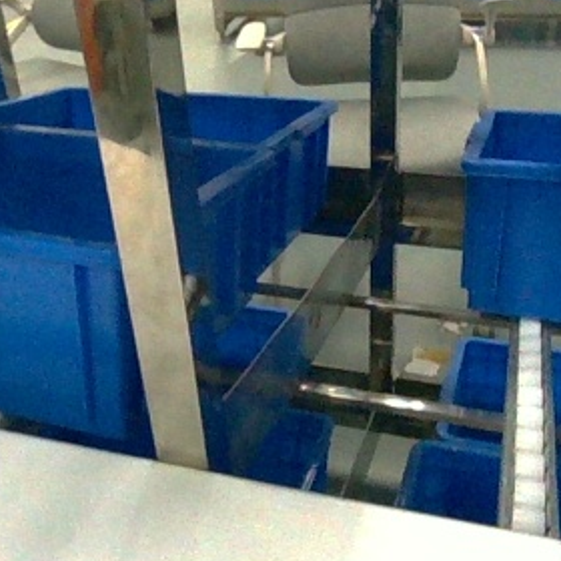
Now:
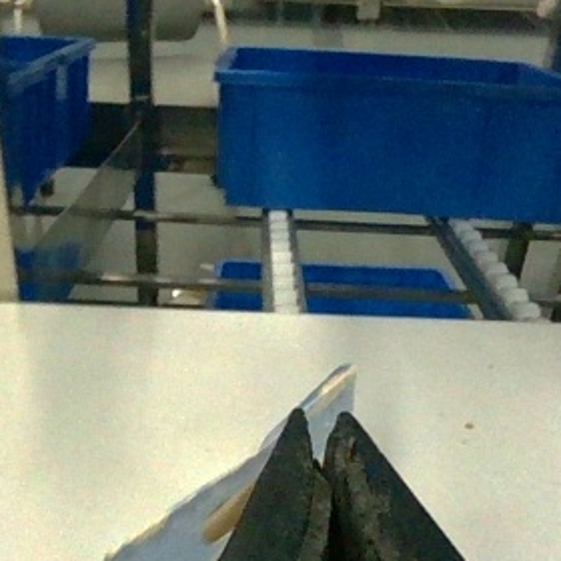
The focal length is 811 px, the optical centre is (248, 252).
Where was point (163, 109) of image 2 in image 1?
[407, 176]
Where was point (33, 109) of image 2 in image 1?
[258, 196]
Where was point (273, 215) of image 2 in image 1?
[524, 327]
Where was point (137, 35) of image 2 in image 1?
[380, 101]
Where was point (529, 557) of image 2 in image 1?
out of view
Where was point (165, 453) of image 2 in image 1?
out of view
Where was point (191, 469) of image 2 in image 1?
out of view
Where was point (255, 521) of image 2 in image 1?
on the gripper
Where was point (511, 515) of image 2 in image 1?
out of view
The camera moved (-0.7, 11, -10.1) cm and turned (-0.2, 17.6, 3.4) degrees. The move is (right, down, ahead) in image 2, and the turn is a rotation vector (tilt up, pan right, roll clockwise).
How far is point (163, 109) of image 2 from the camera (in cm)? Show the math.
Same point in image 1: (407, 176)
Lens distortion: small
With the camera's turn undone = (407, 176) rotated by (0.2, -17.6, -3.4) degrees = (151, 172)
Parallax in y = 172 - 109 = 63 px
Pixels from centre = 172 - 252 = -80 px
Depth = (focal length × move down - pixels from centre × move ahead) / parallax = (811 × 11 - (-80) × (-10.1)) / 63 = (8921 - 808) / 63 = 8113 / 63 = 128.8 cm
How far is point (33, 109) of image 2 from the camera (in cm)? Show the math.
Same point in image 1: (258, 196)
Lens distortion: small
With the camera's turn undone = (258, 196) rotated by (0.2, -17.6, -3.4) degrees = (-2, 198)
Parallax in y = 198 - 109 = 89 px
Pixels from centre = 198 - 252 = -54 px
Depth = (focal length × move down - pixels from centre × move ahead) / parallax = (811 × 11 - (-54) × (-10.1)) / 89 = (8921 - 545.4) / 89 = 8375.6 / 89 = 94.1 cm
